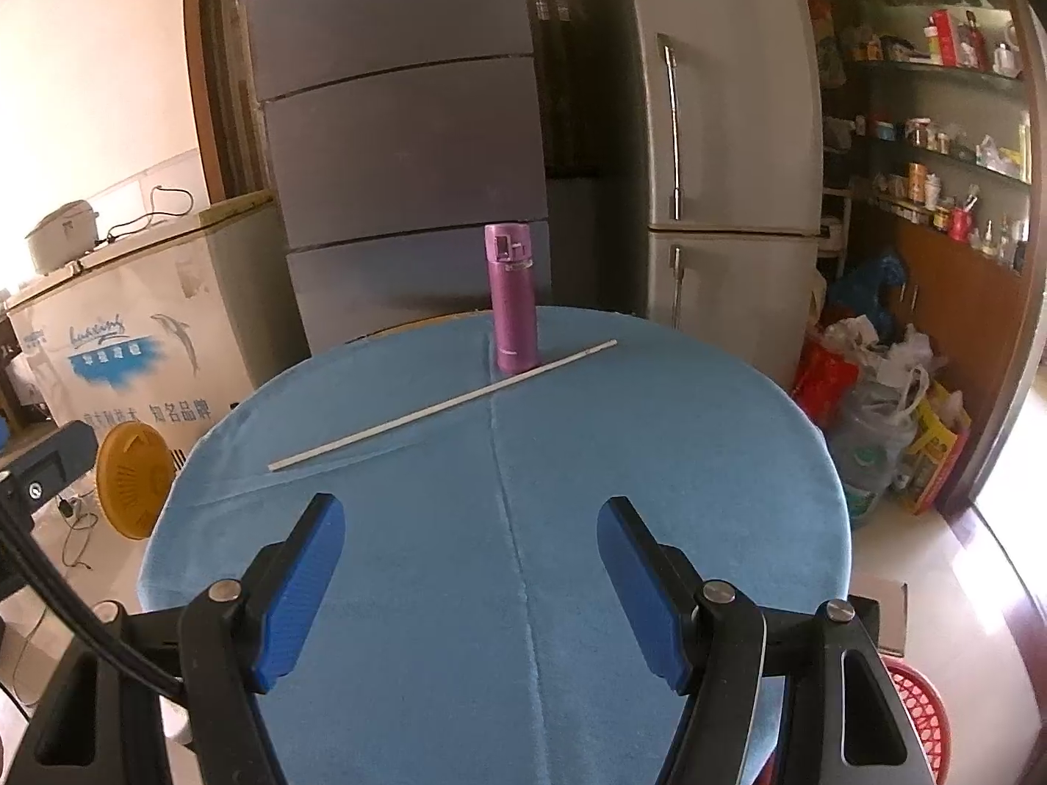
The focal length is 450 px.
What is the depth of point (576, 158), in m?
1.45
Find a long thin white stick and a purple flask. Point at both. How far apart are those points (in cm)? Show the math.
Long thin white stick: at (441, 405), depth ≈ 62.5 cm
Purple flask: at (511, 297), depth ≈ 62.5 cm
Offset in the image plane ≈ 18.0 cm
Depth offset = 62.5 - 62.5 = 0.0 cm
Distance = √(offset in the image plane² + depth offset²) = √(18.0² + 0.0²) = 18.0 cm
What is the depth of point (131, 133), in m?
1.27
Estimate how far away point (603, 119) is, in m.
1.16
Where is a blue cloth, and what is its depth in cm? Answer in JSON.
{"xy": [459, 632], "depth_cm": 33.2}
